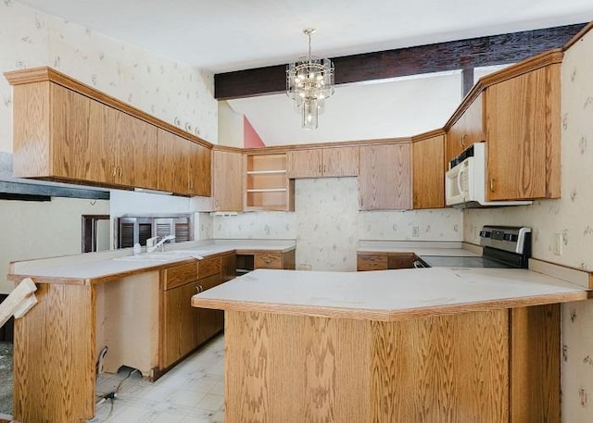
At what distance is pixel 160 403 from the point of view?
220 centimetres

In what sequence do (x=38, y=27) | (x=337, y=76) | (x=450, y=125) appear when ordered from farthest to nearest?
(x=337, y=76) > (x=450, y=125) > (x=38, y=27)

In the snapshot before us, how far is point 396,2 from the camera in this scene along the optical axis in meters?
2.60

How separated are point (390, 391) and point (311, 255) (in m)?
2.76

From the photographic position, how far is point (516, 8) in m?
2.73

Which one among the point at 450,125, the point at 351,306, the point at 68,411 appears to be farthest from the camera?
the point at 450,125

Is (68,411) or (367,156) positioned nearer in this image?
(68,411)

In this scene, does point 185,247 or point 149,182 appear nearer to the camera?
point 149,182

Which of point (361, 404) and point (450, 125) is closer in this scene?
point (361, 404)

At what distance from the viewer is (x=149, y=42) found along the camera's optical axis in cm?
317

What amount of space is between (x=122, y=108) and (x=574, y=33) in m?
3.99

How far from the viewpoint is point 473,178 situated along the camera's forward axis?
2.11 m

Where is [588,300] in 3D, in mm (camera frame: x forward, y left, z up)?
(1535, -1340, -408)

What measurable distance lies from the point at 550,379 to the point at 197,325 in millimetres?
2538

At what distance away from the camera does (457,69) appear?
3381 mm

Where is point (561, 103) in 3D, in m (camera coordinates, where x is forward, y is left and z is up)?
(1.71, -1.35, 0.55)

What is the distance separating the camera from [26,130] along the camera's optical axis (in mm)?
2016

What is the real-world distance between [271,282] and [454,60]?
3002mm

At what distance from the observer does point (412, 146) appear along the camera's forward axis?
3.65 metres

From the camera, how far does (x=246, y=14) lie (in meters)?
2.77

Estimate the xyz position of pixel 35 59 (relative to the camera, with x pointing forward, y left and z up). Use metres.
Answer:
(2.36, 1.84, 1.07)

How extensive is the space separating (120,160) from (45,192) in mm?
526

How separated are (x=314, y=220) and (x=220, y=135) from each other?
1.83m
